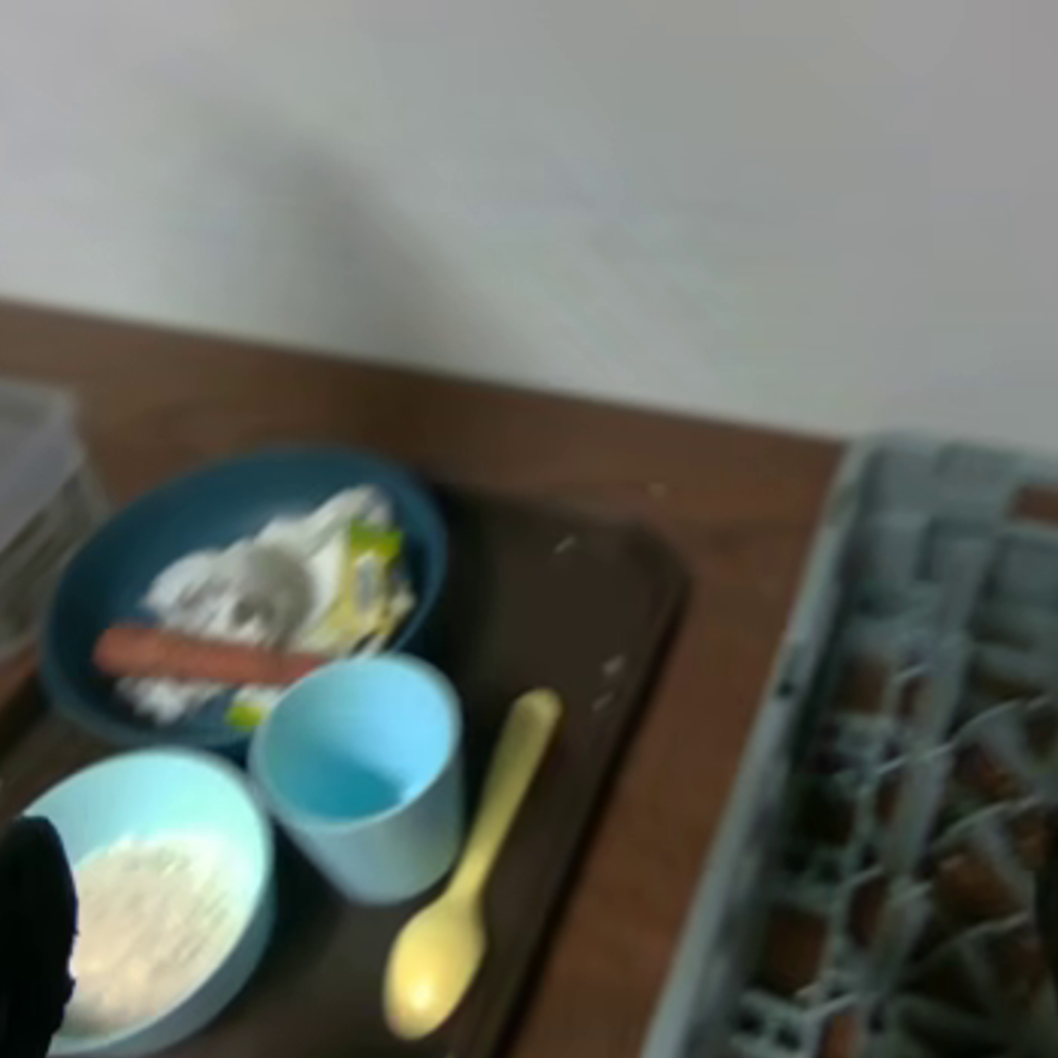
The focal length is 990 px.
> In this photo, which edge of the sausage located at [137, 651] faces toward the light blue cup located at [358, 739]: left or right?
right
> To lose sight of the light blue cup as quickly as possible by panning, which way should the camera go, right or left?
right
